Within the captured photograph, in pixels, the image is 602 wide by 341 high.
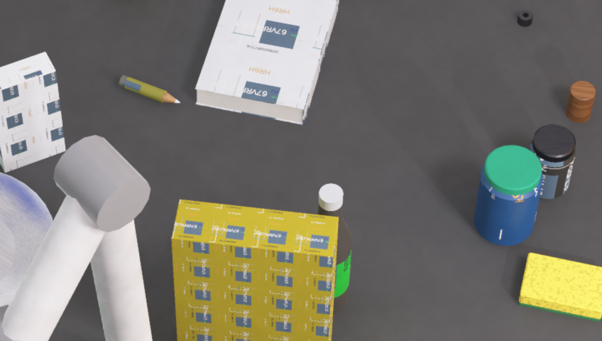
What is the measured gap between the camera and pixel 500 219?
8.484ft

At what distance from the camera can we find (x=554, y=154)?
2611 millimetres

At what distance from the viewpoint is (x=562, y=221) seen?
2.664 m

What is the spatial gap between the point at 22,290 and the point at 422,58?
39.38 inches

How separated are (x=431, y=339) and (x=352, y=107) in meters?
0.407

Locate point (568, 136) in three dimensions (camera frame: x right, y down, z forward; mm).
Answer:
(366, -46, 2630)

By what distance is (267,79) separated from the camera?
9.070ft

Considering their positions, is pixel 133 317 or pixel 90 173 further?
pixel 133 317

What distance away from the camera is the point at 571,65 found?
2.839m

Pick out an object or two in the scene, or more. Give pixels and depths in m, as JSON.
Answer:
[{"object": "jar", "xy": [508, 195], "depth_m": 2.547}, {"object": "cylinder", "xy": [580, 101], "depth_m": 2.734}]

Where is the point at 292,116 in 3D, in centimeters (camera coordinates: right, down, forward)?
(-1.3, -7.8, 275.3)

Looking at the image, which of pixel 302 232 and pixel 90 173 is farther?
pixel 302 232

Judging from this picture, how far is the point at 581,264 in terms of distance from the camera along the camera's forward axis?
8.490 ft

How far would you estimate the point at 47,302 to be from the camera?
1997 mm

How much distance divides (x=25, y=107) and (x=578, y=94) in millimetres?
779

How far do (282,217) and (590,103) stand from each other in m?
0.637

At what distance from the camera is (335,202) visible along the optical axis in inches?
94.06

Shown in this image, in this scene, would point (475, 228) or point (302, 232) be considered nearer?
point (302, 232)
